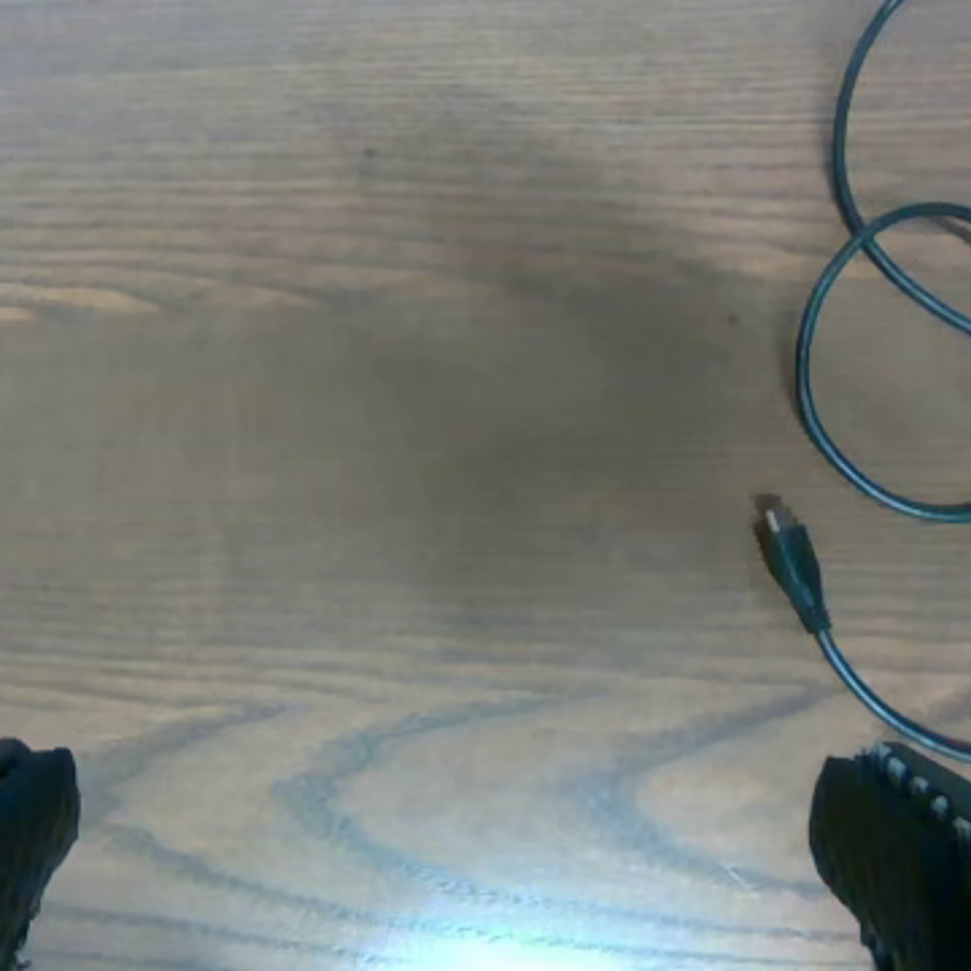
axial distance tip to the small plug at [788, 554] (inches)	9.1
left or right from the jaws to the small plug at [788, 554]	right
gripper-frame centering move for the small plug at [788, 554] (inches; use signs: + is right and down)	5.3, 4.2
